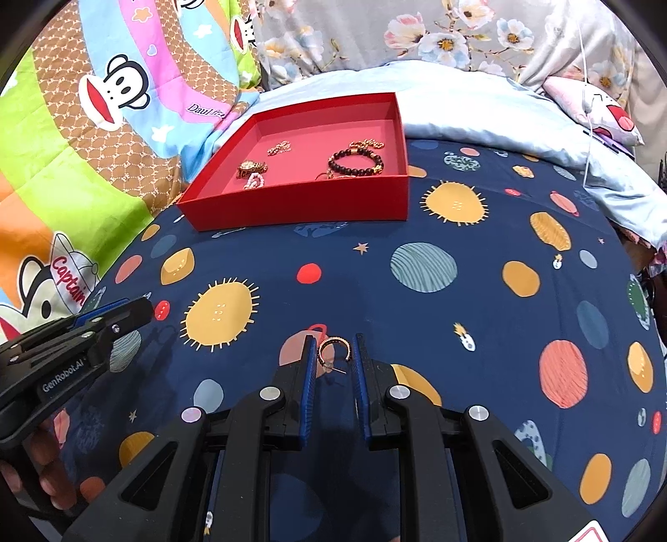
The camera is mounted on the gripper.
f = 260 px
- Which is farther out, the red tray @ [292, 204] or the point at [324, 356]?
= red tray @ [292, 204]
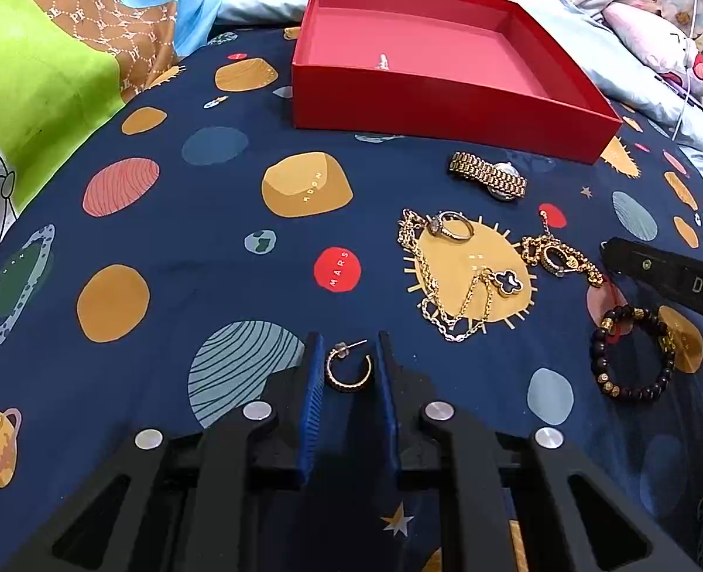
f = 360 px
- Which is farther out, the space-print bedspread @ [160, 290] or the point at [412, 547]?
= space-print bedspread @ [160, 290]
